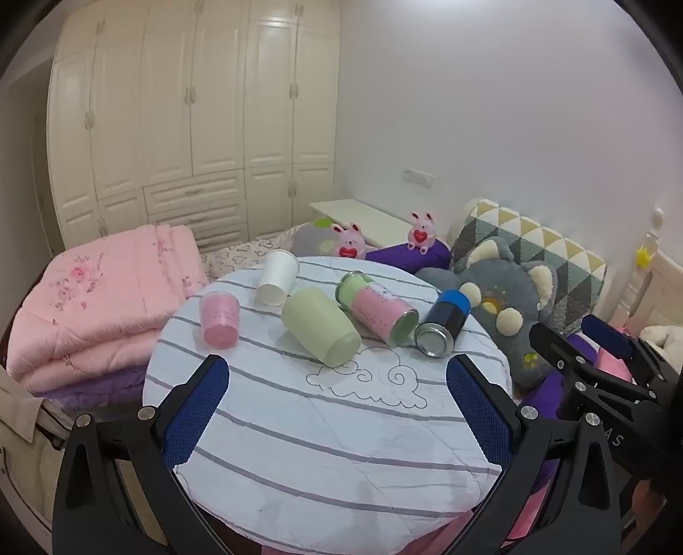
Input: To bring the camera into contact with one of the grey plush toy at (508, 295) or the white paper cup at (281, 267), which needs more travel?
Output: the grey plush toy
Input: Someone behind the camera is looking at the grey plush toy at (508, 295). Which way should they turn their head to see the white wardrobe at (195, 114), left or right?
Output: left
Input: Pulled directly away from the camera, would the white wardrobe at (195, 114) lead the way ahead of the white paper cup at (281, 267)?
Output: yes
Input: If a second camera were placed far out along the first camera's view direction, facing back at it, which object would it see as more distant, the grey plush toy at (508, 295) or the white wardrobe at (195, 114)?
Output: the grey plush toy
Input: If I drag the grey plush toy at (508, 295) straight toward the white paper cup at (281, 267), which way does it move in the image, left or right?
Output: left
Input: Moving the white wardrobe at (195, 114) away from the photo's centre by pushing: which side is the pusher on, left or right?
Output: right
